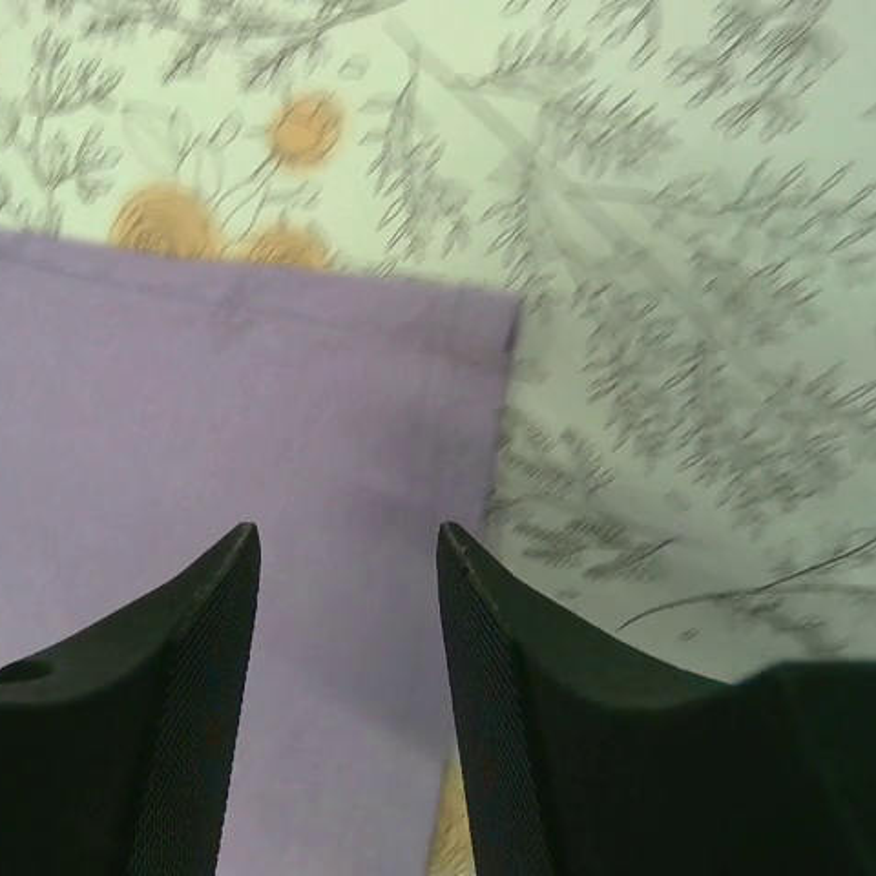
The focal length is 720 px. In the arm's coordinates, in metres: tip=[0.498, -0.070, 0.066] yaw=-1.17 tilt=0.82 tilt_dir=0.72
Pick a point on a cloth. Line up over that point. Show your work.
Cloth: at (20, 424)
Spot straight below the gripper: (407, 498)
Gap right in the image ≈ -0.134 m
Gap up in the image ≈ 0.018 m
Image right, in the arm's axes = (cos(yaw), sin(yaw)) = (cos(-1.17), sin(-1.17)) = (0.390, -0.921)
Image up, in the arm's axes = (-sin(yaw), cos(yaw)) = (0.921, 0.390)
Move = gap right × image right + gap up × image up = -0.134 × (0.390, -0.921) + 0.018 × (0.921, 0.390) = (-0.036, 0.130) m
Goal = tip + move = (0.498, -0.070) + (-0.036, 0.130) = (0.462, 0.060) m
Length of the move = √((-0.036)² + 0.130²) = 0.135 m
Lined up already (within 0.02 m)? 0.135 ≥ 0.02, so no
